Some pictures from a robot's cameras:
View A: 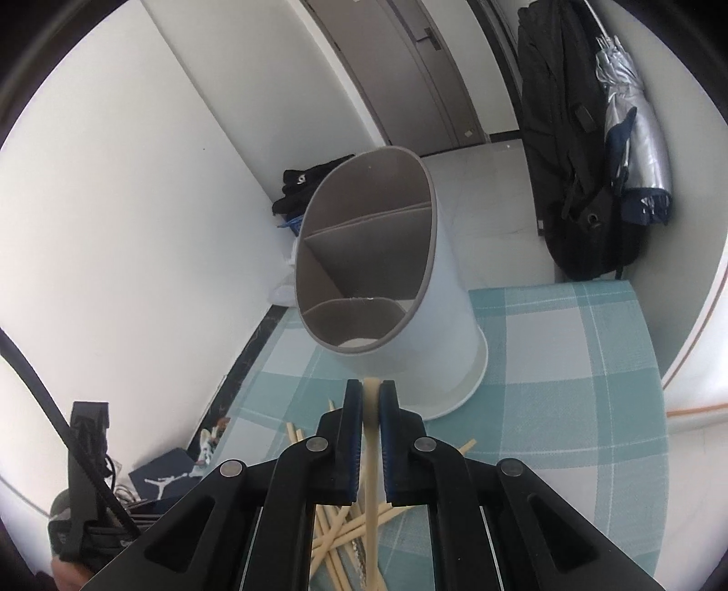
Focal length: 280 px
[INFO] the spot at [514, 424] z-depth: 6.8 inches
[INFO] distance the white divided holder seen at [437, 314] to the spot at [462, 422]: 4.0 inches
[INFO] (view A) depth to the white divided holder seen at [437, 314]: 5.7 inches
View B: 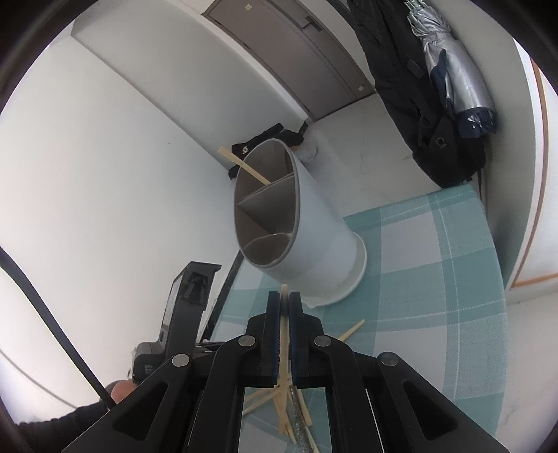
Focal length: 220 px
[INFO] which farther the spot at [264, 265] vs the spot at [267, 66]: the spot at [267, 66]
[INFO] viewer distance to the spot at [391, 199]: 32.7 inches
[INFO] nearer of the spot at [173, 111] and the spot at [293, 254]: the spot at [293, 254]
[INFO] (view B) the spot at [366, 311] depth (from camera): 8.4 inches
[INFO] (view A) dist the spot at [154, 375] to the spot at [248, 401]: 29.8 inches
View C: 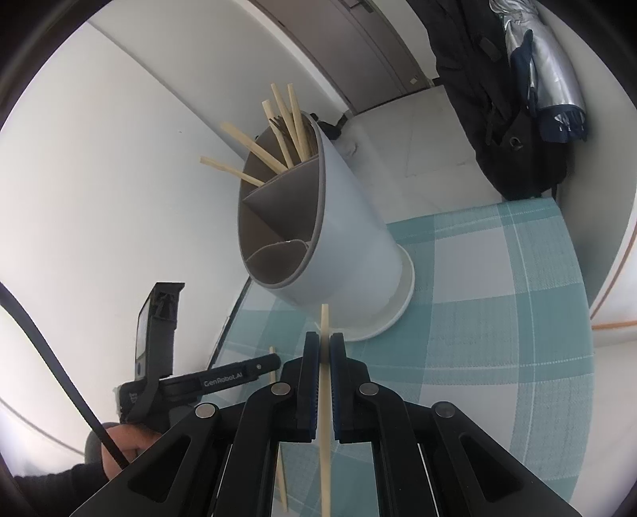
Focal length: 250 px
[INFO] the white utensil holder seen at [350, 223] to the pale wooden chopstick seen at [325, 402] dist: 4.1 inches
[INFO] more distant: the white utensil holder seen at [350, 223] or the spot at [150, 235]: the spot at [150, 235]
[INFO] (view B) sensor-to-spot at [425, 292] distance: 7.0 inches
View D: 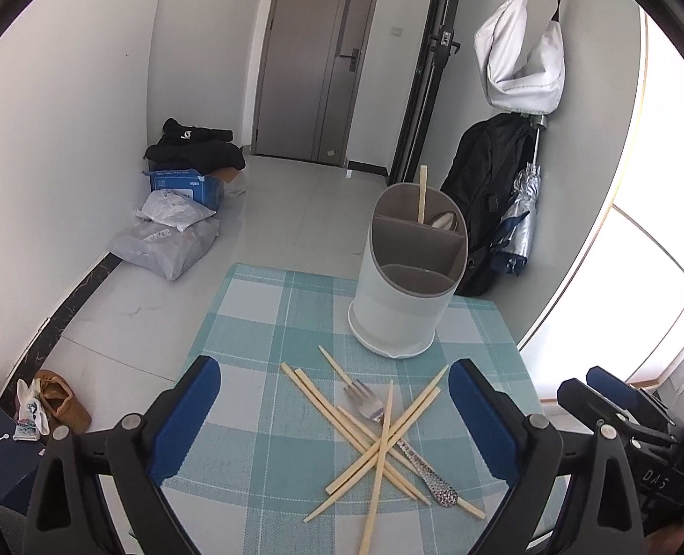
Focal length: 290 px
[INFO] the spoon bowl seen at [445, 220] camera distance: 12.3 inches
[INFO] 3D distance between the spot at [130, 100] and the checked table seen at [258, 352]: 44.6 inches
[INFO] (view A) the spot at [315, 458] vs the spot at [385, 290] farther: the spot at [385, 290]
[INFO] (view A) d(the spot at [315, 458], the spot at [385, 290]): 5.4 inches
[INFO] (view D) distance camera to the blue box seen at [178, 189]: 43.0 inches
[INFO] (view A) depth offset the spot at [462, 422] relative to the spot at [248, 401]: -4.7 inches
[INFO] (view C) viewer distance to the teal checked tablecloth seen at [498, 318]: 5.9 inches
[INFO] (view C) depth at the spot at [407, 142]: 46.8 inches
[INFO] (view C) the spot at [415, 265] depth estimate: 9.0 inches
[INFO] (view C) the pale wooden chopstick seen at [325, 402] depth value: 4.4 inches
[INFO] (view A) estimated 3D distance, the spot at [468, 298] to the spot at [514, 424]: 3.9 inches
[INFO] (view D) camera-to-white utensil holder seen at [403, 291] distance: 10.5 inches
